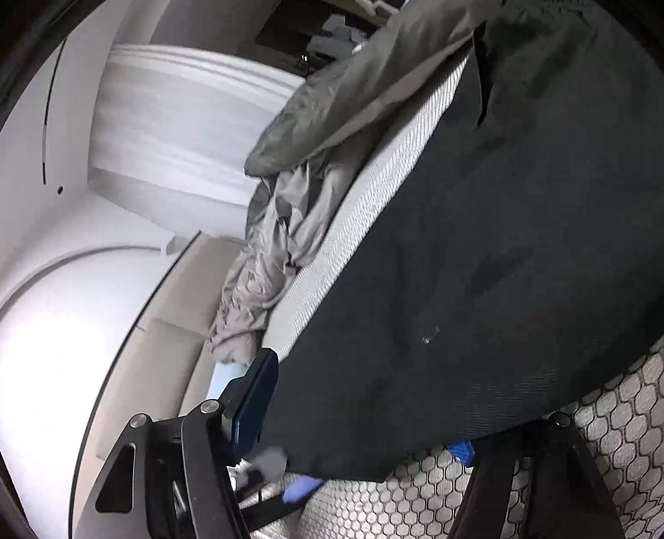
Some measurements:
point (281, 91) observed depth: 4.5ft.
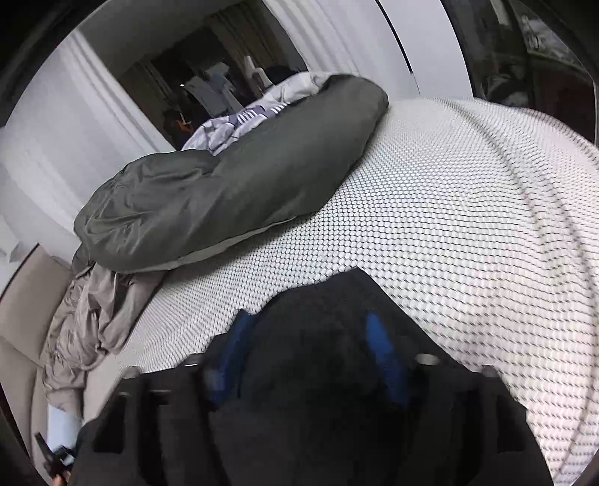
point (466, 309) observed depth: 0.6ft.
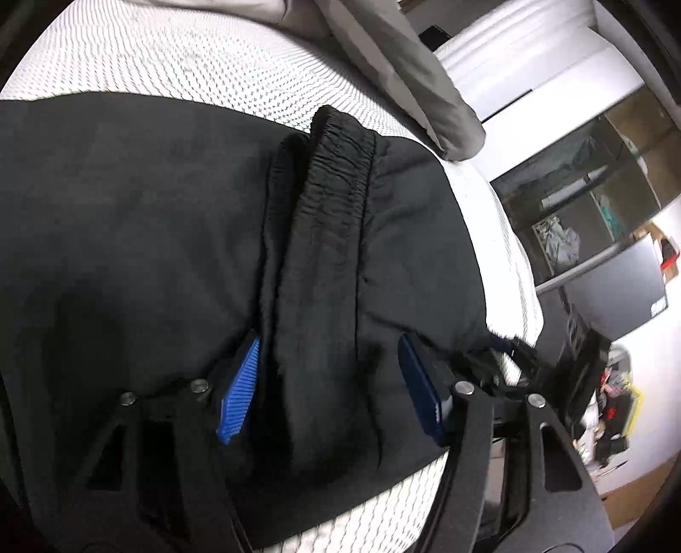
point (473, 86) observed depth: 4.5ft.
